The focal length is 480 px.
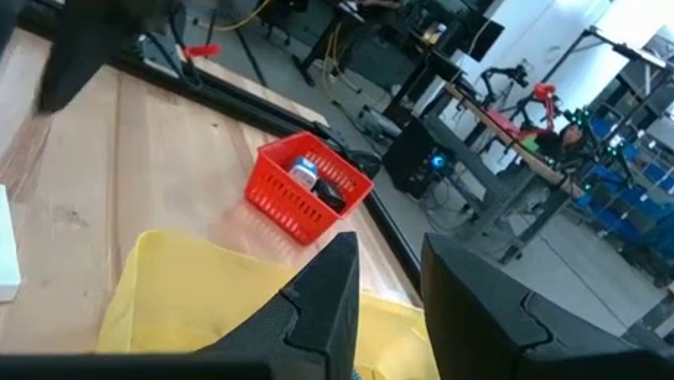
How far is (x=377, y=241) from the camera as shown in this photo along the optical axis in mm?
614

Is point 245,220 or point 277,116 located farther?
point 277,116

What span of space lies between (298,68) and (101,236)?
431.7 centimetres

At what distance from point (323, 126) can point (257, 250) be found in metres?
0.368

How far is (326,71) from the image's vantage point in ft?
15.112

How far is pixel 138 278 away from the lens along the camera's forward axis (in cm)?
29.0

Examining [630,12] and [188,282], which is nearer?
[188,282]

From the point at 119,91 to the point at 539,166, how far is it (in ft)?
9.945

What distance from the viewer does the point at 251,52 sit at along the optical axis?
3890 millimetres

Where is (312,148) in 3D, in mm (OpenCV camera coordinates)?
(-31, -53, 616)

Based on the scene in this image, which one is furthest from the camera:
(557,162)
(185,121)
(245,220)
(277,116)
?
(557,162)

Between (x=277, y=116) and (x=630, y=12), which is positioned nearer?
(x=277, y=116)

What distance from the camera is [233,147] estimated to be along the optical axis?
0.579m

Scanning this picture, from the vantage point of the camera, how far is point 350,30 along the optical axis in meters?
4.301

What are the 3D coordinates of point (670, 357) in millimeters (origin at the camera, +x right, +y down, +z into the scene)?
(26, 13, 36)

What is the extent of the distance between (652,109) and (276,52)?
361.7cm

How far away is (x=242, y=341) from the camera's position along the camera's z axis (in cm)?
6.2

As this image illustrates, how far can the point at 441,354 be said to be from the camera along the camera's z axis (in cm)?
9.1

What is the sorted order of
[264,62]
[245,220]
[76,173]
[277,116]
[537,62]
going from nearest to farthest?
[76,173] → [245,220] → [277,116] → [264,62] → [537,62]

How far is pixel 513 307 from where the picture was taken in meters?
0.070

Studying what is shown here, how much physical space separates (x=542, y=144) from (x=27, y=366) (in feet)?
12.033

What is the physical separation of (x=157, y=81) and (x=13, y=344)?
0.391 m

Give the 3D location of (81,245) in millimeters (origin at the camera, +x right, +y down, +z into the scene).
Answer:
(-174, 38, 330)
